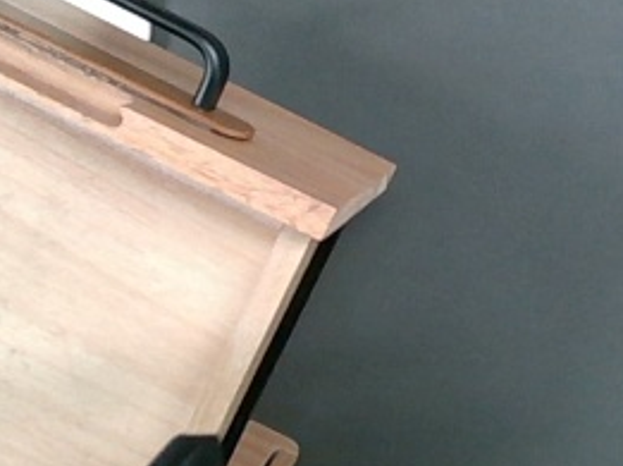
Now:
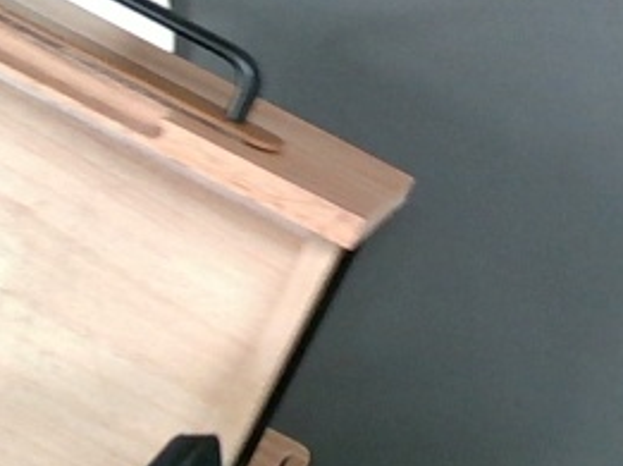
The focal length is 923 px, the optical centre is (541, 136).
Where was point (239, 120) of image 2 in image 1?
[208, 108]
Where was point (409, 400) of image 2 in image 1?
[400, 392]
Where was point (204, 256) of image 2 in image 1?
[177, 249]
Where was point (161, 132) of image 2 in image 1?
[121, 120]
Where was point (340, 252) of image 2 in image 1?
[312, 243]
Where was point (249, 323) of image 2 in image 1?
[225, 318]
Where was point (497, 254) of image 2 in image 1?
[488, 242]
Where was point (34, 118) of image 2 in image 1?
out of view
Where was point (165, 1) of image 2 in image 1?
out of view
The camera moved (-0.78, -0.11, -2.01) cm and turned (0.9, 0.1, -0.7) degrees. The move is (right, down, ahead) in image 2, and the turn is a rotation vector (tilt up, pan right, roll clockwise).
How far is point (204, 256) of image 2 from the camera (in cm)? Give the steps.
Match in image 1: (177, 249)
Lens distortion: small
With the camera's turn undone = (177, 249) rotated by (-0.9, -0.1, 0.7) degrees = (173, 259)
Shift in x = 173 - 204 = -31 px
Pixels from centre = 173 - 541 = -368 px
Depth = (focal length * move right - pixels from centre * move ahead) / shift = (923 * (-0.78) - (-368) * (-2.01)) / (-31) = (-719.94 - 739.68) / (-31) = -1459.62 / (-31) = 47.1 cm
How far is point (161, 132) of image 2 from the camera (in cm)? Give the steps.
Match in image 1: (121, 120)
Lens distortion: small
With the camera's turn undone = (121, 120) rotated by (-0.9, -0.1, 0.7) degrees = (119, 129)
Shift in x = 119 - 161 = -42 px
Pixels from centre = 119 - 541 = -422 px
Depth = (focal length * move right - pixels from centre * move ahead) / shift = (923 * (-0.78) - (-422) * (-2.01)) / (-42) = (-719.94 - 848.22) / (-42) = -1568.16 / (-42) = 37.3 cm
